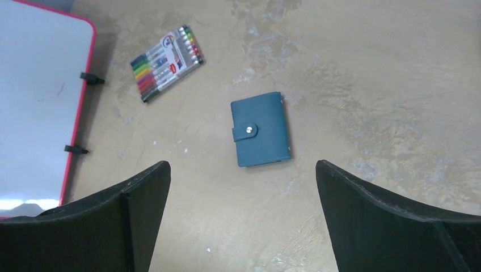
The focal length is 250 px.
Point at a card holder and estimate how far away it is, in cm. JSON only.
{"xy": [261, 130], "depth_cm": 36.2}
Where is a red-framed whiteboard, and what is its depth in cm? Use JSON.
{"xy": [34, 102], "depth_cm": 47.5}
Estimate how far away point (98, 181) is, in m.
0.49
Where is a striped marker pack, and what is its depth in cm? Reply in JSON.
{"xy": [167, 61], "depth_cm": 46.0}
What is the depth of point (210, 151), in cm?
40.7
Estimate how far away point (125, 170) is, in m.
0.47
